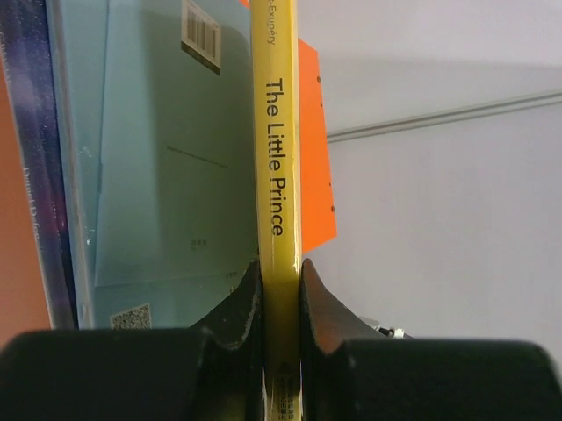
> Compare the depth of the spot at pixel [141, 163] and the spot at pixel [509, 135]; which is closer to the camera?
The spot at pixel [141, 163] is nearer the lens.
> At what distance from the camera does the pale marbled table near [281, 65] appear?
I don't see a pale marbled table.
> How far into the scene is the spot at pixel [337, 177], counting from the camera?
Depth: 1079 millimetres.
